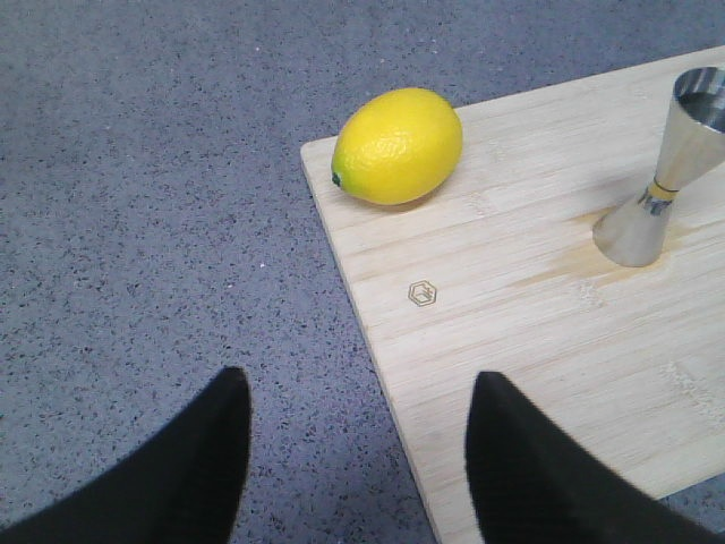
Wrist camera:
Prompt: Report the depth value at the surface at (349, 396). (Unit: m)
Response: 0.311 m

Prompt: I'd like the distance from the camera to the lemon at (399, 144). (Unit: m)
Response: 0.315 m

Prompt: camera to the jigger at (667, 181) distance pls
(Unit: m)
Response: 0.291 m

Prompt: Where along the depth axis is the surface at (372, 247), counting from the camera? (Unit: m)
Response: 0.342 m

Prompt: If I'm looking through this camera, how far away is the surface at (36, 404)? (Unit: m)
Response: 0.305 m

